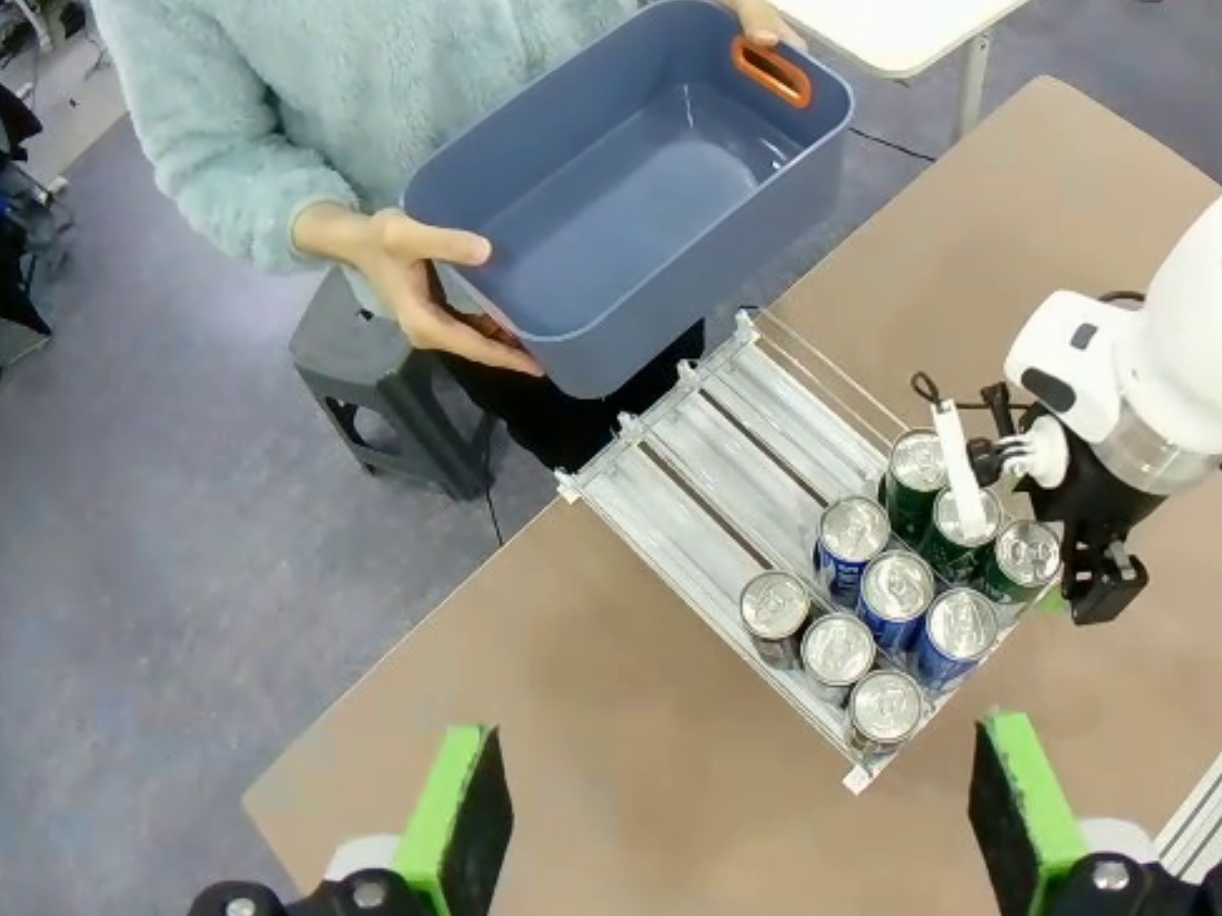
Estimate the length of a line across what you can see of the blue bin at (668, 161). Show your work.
True size ~ 30.0 cm
Opposite edges: (484, 304), (797, 53)
Size in the image = sqrt((797 - 484)**2 + (304 - 53)**2) = 401 px
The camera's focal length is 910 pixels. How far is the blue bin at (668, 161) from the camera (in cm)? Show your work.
Distance from the camera = focal length * true size / size in the image = 910 * 30.0 / 401 = 68.1 cm
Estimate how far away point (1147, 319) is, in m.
0.393
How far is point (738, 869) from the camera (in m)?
0.680
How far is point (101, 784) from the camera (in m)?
1.561
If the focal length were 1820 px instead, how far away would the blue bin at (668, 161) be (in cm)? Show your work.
Distance from the camera = focal length * true size / size in the image = 1820 * 30.0 / 401 = 136.2 cm
